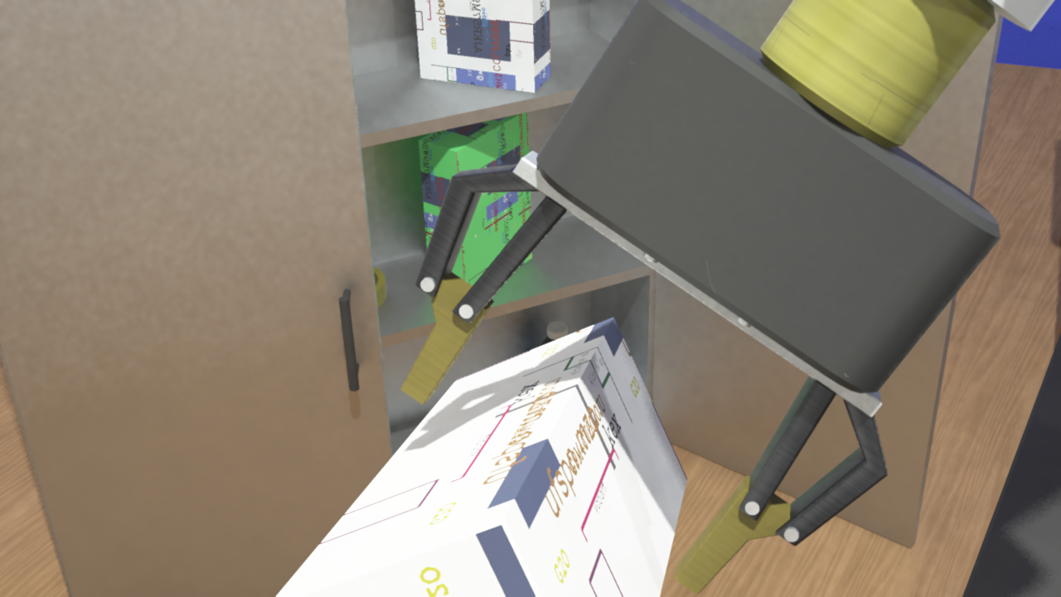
1. Tell me the depth offset from pixel (665,80) to pixel (89,25). Reply in plain English.
by 0.88 meters
2. Now find how far pixel (665,80) is from pixel (666,558). Reply in plain English.
Approximately 0.18 meters.
3. Could you estimate how far pixel (183,163) is from the camera? Reply in plain English.
It's roughly 1.34 meters from the lens.
4. Please determine whether pixel (666,558) is closer to the camera than pixel (323,257). (yes/no)
yes
5. Straight-line distance, pixel (89,25) to pixel (341,221)? Reply in plain English.
I'd say 0.31 meters.
6. Which has the larger distance to the camera, pixel (341,221) or pixel (640,397)? Reply in plain English.
Probably pixel (341,221).
7. Between pixel (323,257) and pixel (183,163), what's the distance? Reply in plain English.
About 0.17 meters apart.
